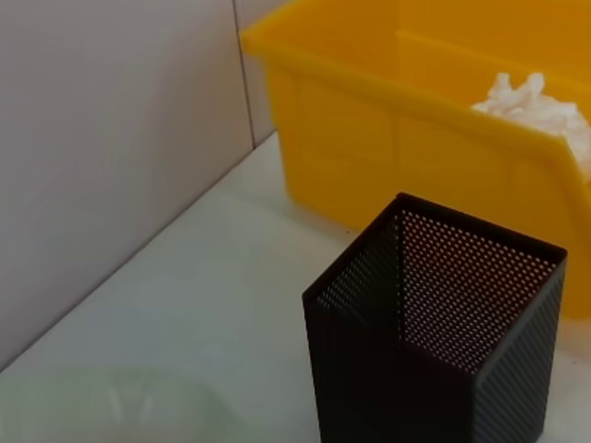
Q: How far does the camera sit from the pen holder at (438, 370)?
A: about 11.9 inches
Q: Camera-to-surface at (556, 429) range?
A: about 16.0 inches
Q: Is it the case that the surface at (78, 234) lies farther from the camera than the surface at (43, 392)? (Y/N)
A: Y
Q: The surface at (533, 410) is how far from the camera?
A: about 14.7 inches
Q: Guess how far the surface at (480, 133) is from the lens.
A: about 15.7 inches
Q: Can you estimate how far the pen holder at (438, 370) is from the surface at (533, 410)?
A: about 3.5 inches
